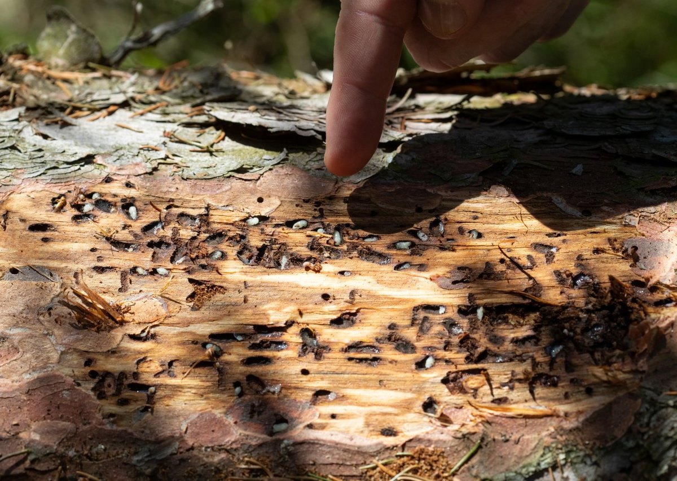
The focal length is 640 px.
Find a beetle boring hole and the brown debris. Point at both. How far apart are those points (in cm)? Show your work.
Beetle boring hole: pixel (229, 336), depth ≈ 18.1 cm
Brown debris: pixel (92, 308), depth ≈ 18.2 cm
Gap across the image ≈ 4.0 cm
Depth gap = 18.2 - 18.1 = 0.1 cm
Straight-line distance = sqrt(gap across the image^2 + depth gap^2) = sqrt(4.0^2 + 0.1^2) = 4.0 cm
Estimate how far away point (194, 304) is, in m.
0.186
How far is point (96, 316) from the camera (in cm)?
18.1
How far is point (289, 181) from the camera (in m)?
0.208
